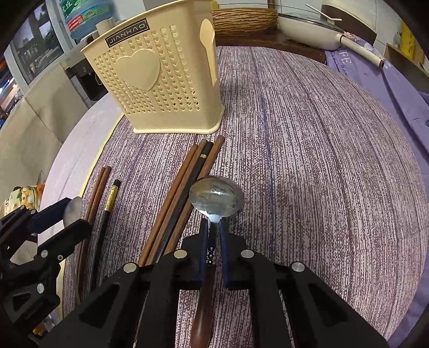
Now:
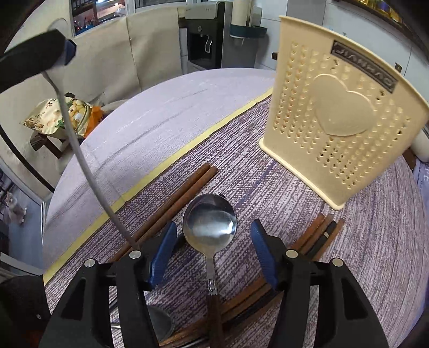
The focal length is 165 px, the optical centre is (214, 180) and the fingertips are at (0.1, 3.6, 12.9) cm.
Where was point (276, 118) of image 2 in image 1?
[124, 107]
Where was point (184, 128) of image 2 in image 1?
[88, 156]
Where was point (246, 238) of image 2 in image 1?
[138, 197]
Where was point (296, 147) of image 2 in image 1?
[148, 115]
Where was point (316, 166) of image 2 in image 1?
[167, 115]
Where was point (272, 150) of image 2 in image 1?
[142, 128]
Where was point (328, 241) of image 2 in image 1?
[208, 160]
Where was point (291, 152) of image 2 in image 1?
[149, 120]
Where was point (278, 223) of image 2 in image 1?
[158, 173]
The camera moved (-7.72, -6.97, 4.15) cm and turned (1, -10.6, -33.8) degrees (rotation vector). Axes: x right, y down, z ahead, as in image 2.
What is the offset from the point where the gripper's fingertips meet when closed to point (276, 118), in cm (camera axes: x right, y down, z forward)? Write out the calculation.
In image 1: (124, 107)
Lens distortion: too large to triangulate
Depth ~ 15.4 cm
Right of the camera ~ 6.4 cm
Down from the camera ~ -6.4 cm
Offset = (right, down, depth) - fingertips = (6.4, -6.4, 15.4) - (0.1, 3.6, 12.9) = (6.3, -10.0, 2.5) cm
Between the fingers? no
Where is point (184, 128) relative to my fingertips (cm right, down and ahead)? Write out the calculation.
In image 1: (88, 156)
Lens distortion: too large to triangulate
Depth ~ 21.6 cm
Right of the camera ~ -4.2 cm
Down from the camera ~ -7.1 cm
Offset = (right, down, depth) - fingertips = (-4.2, -7.1, 21.6) - (0.1, 3.6, 12.9) = (-4.3, -10.7, 8.7) cm
Between the fingers? no
